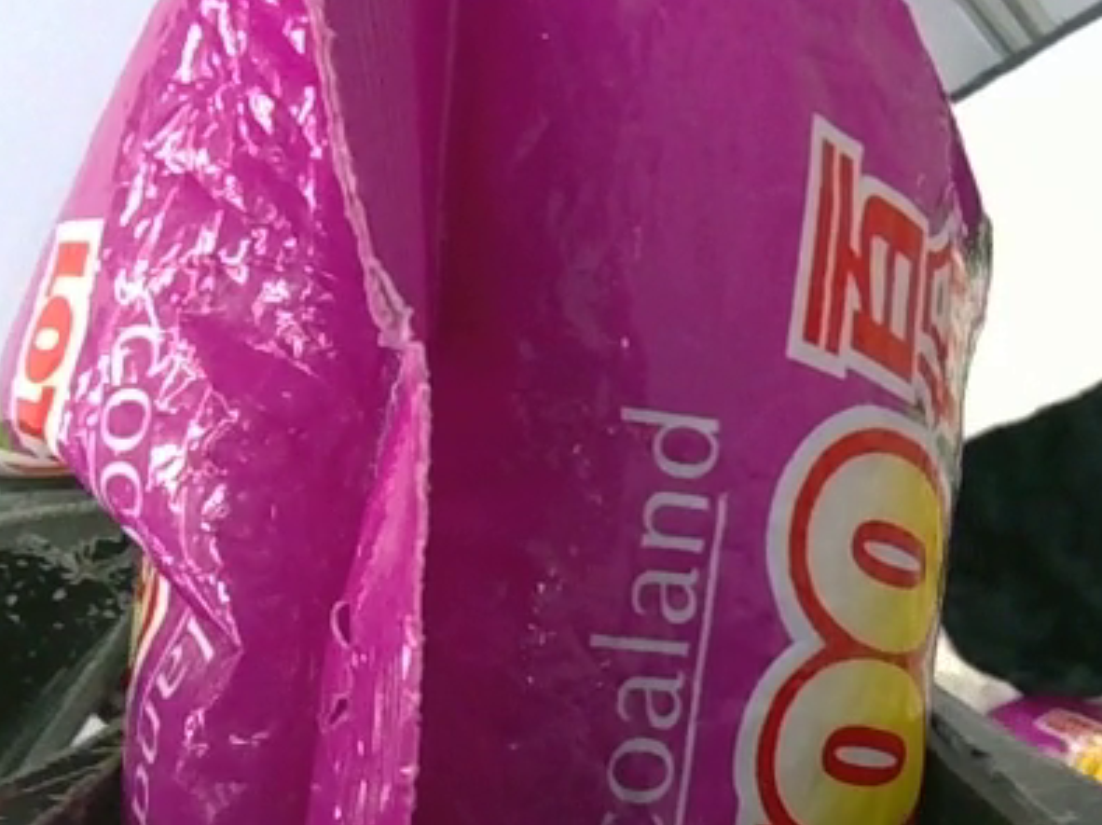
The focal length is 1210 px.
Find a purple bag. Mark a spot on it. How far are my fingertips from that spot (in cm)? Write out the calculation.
Where the fingertips would meet: at (558, 676), depth: about 14.9 cm
Purple bag: at (488, 362), depth: about 9.3 cm
Forward = object depth - fingertip depth = 9.3 - 14.9 = -5.6 cm
Right of the fingertips: about -0.4 cm
Down from the fingertips: about -3.2 cm
Straight-line distance = sqrt(forward^2 + right^2 + down^2) = sqrt((-5.6)^2 + (-0.4)^2 + (-3.2)^2) = 6.5 cm
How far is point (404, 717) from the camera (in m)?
0.081
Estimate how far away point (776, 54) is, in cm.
9.9
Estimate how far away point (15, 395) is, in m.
0.105
